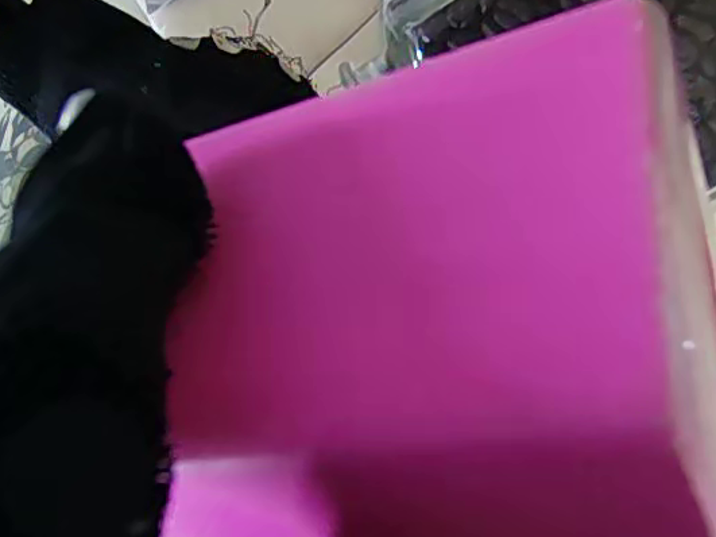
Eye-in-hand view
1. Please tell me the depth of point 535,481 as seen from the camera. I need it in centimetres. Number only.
7.2
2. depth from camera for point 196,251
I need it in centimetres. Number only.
8.9
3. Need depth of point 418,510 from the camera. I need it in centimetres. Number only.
8.0
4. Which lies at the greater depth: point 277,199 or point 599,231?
point 277,199
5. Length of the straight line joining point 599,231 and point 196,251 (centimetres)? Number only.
4.6
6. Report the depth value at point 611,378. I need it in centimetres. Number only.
6.8
